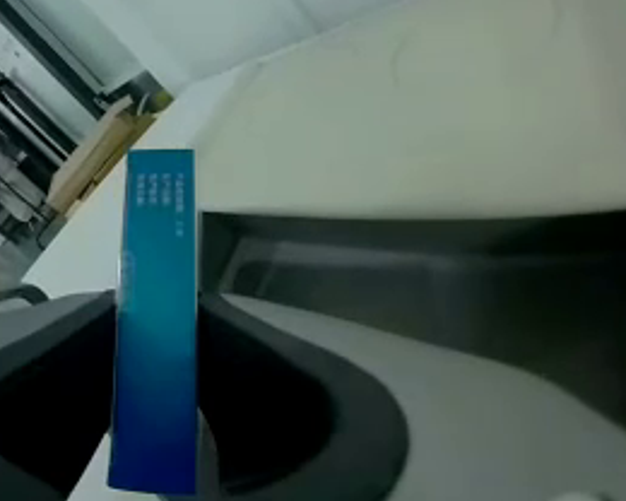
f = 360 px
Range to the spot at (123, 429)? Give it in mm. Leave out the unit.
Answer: 86
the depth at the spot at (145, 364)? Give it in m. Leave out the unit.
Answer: 0.091
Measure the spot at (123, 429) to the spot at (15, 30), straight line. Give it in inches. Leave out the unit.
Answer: 72.1
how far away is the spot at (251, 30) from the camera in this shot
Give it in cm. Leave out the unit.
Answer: 52.9
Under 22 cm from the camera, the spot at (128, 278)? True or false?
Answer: True
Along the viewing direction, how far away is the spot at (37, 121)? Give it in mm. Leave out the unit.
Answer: 1766
